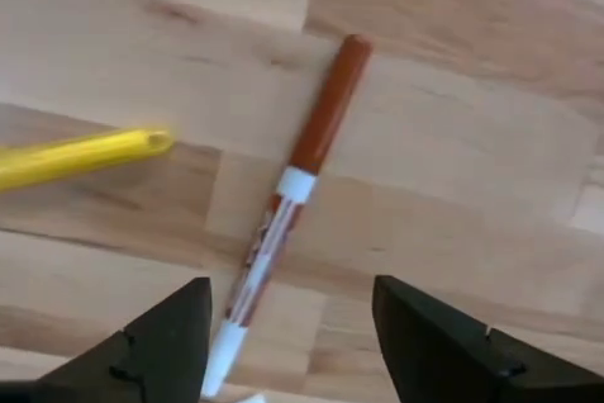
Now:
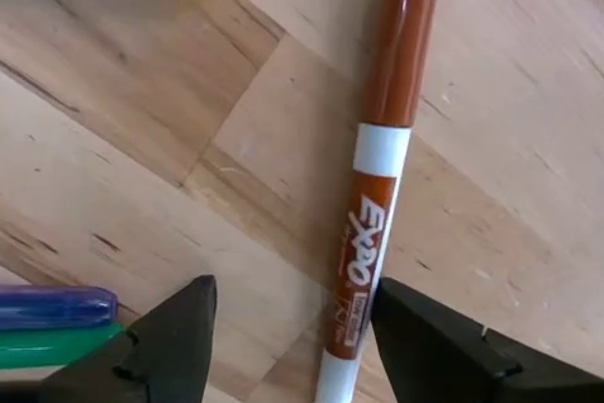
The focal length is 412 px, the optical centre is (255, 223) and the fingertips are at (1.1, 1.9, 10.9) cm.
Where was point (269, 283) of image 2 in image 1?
[282, 306]
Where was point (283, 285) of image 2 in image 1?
[292, 302]
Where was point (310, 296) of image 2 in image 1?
[314, 302]
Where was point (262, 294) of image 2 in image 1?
[281, 315]
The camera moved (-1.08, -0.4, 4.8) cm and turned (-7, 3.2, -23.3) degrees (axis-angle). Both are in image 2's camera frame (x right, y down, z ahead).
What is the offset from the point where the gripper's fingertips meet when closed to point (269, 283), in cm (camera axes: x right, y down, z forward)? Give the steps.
Match in image 1: (282, 306)
Lens distortion: small
Without the rotation = (282, 306) rotated by (7, -3.2, 23.3) degrees = (235, 255)
Disparity in x = 235 - 269 = -34 px
Pixels from centre = 235 - 255 = -20 px
Depth = (focal length * move right - pixels from centre * move ahead) / disparity = (412 * (-1.08) - (-20) * 4.8) / (-34) = (-444.96 - (-96)) / (-34) = -348.96 / (-34) = 10.3 cm
Right of the camera = (x - centre x) * depth / focal length = (269 - 255) * 10.3 / 412 = 0.4 cm
Down from the camera = (y - centre y) * depth / focal length = (283 - 223) * 10.3 / 412 = 1.5 cm
Offset = (right, down, depth) - fingertips = (0.4, 1.5, 10.3) - (1.1, 1.9, 10.9) = (-0.7, -0.4, -0.6) cm
Between the fingers? yes
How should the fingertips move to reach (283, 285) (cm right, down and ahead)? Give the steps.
Match in image 1: (292, 302)
Lens distortion: small
Without the rotation = (292, 302) rotated by (7, -3.2, 23.3) degrees = (245, 255)
Disparity in x = 245 - 283 = -38 px
Pixels from centre = 245 - 255 = -10 px
Depth = (focal length * move right - pixels from centre * move ahead) / disparity = (412 * (-1.08) - (-10) * 4.8) / (-38) = (-444.96 - (-48)) / (-38) = -396.96 / (-38) = 10.4 cm
Right of the camera = (x - centre x) * depth / focal length = (283 - 255) * 10.4 / 412 = 0.7 cm
Down from the camera = (y - centre y) * depth / focal length = (285 - 223) * 10.4 / 412 = 1.6 cm
Offset = (right, down, depth) - fingertips = (0.7, 1.6, 10.4) - (1.1, 1.9, 10.9) = (-0.4, -0.3, -0.5) cm
Between the fingers? yes
